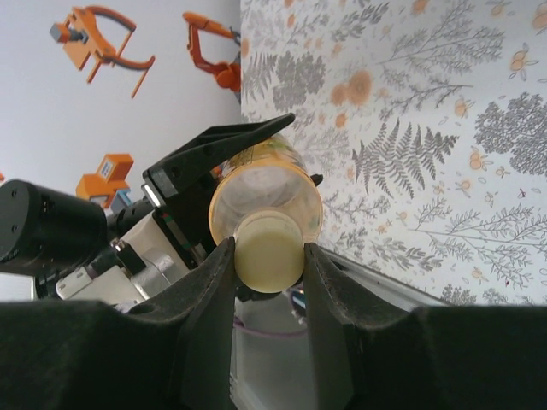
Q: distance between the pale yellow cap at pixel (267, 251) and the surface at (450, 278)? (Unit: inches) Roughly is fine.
13 inches
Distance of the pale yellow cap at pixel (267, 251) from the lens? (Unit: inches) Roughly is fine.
5 inches
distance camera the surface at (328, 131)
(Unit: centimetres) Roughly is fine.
53 centimetres
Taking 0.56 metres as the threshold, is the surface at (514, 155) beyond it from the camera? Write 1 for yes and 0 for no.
0
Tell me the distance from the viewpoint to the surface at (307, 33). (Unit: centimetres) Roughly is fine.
55 centimetres
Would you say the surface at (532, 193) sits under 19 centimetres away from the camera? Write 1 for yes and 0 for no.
0
